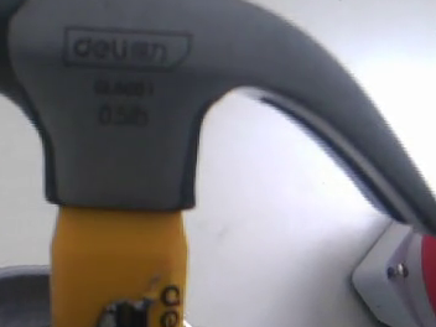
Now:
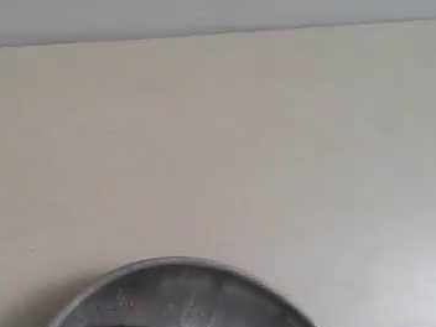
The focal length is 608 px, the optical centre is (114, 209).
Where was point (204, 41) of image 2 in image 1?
out of view
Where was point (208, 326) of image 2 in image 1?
out of view
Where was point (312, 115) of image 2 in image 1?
out of view
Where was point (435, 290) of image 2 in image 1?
[306, 198]
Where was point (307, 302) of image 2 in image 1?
hidden
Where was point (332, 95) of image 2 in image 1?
out of view
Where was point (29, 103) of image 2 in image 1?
out of view
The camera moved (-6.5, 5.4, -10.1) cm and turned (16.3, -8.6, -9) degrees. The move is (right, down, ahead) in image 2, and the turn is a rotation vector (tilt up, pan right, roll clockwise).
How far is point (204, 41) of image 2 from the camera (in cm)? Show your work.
Same point in image 1: out of view, so can't triangulate
Depth ≈ 42.7 cm
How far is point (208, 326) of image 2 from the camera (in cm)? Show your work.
Same point in image 1: out of view, so can't triangulate
Depth ≈ 31.8 cm
